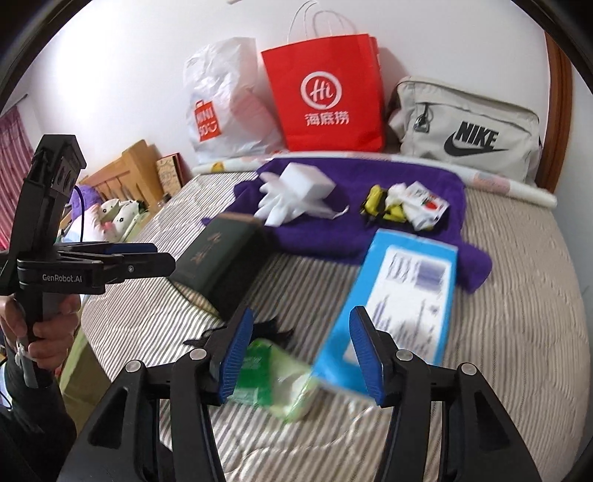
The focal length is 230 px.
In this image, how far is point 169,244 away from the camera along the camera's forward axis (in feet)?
1.265

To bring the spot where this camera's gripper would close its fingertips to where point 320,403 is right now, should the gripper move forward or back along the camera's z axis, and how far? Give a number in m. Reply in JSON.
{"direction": "forward", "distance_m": 0.046}

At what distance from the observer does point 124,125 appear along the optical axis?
73.1 cm

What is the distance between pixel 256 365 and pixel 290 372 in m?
0.032

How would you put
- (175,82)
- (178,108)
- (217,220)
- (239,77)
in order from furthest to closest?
(178,108) > (175,82) > (239,77) > (217,220)

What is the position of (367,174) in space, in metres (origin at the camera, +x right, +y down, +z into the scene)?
(0.117, -0.137, 0.375)

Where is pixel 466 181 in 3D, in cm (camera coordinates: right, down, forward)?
(30.0, -12.8, 32.1)

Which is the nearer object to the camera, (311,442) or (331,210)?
(311,442)

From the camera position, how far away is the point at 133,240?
44.0 centimetres

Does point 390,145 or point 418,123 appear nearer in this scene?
point 418,123

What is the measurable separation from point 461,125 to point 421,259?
1.045 ft

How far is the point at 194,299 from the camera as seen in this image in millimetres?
248

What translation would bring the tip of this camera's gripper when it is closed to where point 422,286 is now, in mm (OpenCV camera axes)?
(99, -8, 40)

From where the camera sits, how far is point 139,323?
27.1 centimetres

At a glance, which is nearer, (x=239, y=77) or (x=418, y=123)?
(x=418, y=123)

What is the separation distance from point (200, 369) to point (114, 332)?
34.9cm

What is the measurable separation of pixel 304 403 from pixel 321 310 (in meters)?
0.105

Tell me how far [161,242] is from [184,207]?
0.113 meters

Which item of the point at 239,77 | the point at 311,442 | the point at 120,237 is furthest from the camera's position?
the point at 120,237

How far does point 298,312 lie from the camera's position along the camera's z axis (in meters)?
0.246

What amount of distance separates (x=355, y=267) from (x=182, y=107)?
79.7 cm

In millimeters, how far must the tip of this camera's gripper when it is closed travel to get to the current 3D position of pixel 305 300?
127

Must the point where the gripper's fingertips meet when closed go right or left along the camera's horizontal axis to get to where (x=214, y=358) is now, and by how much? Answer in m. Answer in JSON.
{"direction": "left", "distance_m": 0.033}

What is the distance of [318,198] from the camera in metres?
0.328

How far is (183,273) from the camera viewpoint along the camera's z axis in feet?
0.759

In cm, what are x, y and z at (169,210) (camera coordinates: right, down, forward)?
(-32.1, -10.3, 48.6)

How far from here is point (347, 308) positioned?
0.573ft
